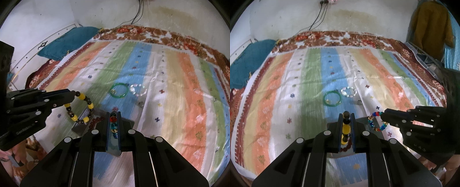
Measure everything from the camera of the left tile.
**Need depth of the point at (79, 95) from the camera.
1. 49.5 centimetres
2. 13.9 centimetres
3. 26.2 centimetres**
2

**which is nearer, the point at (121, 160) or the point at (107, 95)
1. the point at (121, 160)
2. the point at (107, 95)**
1

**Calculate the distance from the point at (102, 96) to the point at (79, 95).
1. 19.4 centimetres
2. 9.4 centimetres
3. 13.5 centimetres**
1

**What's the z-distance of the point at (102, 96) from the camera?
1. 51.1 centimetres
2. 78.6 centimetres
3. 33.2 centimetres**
3

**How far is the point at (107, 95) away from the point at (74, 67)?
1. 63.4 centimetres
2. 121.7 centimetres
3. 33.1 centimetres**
3

